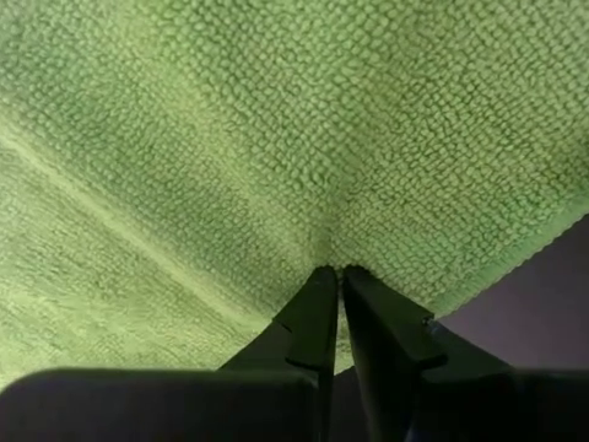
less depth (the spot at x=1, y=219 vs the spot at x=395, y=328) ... The spot at x=395, y=328
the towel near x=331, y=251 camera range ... 11 cm
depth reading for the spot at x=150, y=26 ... 9 cm
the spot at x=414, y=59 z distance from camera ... 9 cm
